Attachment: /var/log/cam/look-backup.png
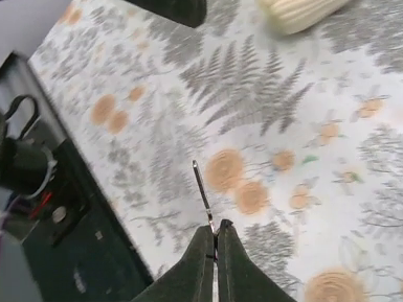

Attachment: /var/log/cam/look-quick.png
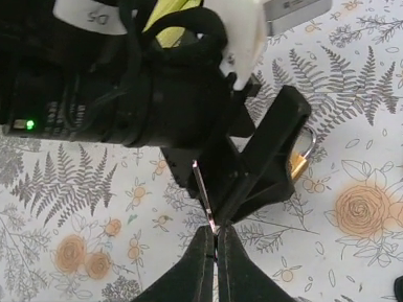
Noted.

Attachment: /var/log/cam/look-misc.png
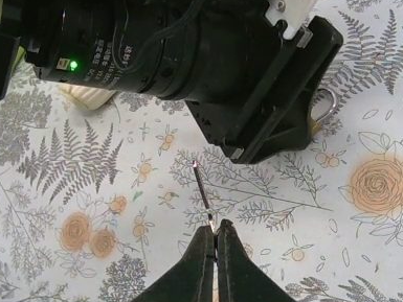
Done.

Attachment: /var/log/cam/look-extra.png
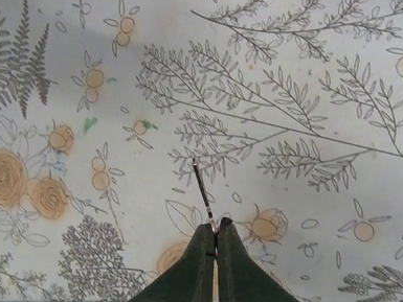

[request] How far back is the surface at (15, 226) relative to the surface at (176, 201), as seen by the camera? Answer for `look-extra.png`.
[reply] 51 mm.
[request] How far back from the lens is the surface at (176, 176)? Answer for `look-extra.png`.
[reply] 228 mm.
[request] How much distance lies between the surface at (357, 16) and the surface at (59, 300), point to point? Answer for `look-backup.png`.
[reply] 399 mm.
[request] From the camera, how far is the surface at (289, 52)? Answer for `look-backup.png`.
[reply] 371 mm.
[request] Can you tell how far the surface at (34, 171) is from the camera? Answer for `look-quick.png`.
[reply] 499 mm.
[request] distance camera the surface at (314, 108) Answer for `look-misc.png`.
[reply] 336 mm.
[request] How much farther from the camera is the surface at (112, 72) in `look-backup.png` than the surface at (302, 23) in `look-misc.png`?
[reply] 321 mm.
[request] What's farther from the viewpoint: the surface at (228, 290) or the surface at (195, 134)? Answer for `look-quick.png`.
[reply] The surface at (195, 134).
